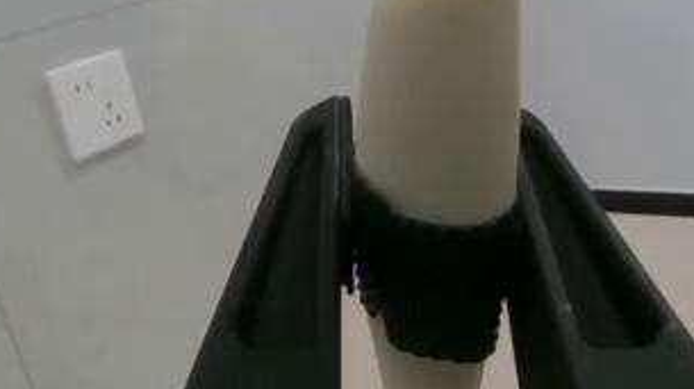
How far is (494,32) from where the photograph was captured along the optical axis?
9.1 centimetres

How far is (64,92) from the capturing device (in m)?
0.675

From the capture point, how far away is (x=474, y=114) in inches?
3.70

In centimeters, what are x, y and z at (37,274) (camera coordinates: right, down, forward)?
(-27.4, 7.1, 67.1)

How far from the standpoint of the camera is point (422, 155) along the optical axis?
0.096m

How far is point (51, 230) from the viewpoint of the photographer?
0.682 m

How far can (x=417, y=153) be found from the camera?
0.315 ft

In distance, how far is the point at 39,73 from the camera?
65.4 cm

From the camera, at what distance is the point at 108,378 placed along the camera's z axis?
738 millimetres

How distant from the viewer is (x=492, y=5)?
89 mm
